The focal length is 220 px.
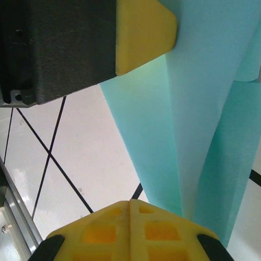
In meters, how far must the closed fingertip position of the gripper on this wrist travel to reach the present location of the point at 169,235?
0.03

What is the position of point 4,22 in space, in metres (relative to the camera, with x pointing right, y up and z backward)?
(-0.048, 0.041, -0.080)

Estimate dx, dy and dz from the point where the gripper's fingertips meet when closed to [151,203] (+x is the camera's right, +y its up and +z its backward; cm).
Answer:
(1.3, -0.7, -3.3)

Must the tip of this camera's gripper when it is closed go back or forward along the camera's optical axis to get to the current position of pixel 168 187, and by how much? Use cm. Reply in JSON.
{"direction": "forward", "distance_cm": 2.4}

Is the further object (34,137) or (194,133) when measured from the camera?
(34,137)

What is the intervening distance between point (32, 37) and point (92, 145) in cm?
9.4

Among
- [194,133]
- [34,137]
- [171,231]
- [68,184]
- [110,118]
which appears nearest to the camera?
[171,231]

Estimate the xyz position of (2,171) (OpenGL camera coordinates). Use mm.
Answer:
(-184, -60, -301)

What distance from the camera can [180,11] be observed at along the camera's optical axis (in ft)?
0.34

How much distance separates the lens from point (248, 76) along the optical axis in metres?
0.09

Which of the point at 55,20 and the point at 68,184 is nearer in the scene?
the point at 55,20

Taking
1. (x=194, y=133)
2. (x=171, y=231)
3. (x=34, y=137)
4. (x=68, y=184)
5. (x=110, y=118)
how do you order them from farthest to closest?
(x=34, y=137), (x=68, y=184), (x=110, y=118), (x=194, y=133), (x=171, y=231)

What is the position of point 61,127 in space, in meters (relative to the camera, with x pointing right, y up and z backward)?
(-0.061, 0.002, -0.186)

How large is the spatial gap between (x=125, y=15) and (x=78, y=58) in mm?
23

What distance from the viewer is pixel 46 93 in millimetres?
86

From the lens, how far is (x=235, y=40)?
90 mm

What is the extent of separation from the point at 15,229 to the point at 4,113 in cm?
15.8

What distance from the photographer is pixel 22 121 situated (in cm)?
24.2

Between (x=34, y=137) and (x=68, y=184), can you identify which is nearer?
(x=68, y=184)

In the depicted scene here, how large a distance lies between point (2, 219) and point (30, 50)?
12.89 inches

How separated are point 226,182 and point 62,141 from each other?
0.14m

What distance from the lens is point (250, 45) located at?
0.09m

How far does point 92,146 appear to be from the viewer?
0.522 ft

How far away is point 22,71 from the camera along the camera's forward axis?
3.53 inches

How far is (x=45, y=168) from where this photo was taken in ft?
0.70

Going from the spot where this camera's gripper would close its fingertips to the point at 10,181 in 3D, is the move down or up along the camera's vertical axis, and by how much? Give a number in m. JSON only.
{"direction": "down", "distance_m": 0.034}

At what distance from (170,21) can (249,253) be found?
108 millimetres
